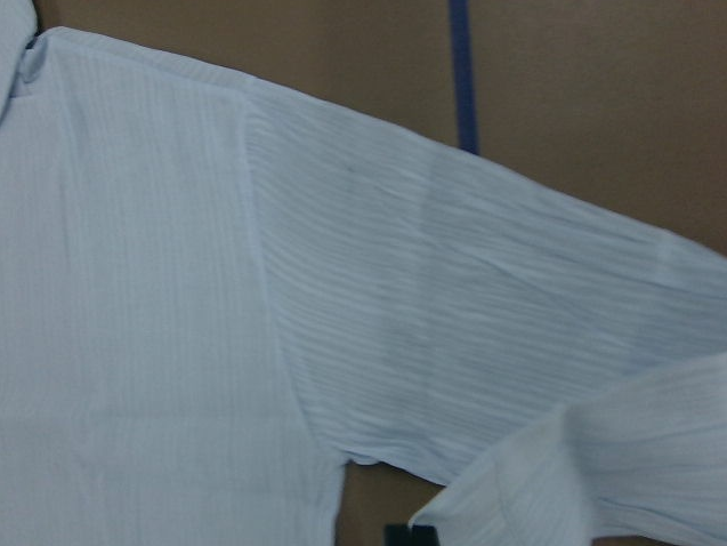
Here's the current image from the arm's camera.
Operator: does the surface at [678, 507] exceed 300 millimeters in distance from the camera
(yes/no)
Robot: No.
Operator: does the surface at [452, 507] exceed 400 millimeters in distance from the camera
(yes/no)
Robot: No.
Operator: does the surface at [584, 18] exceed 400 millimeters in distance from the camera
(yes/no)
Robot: No.
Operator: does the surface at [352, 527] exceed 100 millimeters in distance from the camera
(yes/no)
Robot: Yes.
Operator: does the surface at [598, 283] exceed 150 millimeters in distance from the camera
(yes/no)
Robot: Yes.
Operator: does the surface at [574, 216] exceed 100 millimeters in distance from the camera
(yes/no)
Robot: Yes.
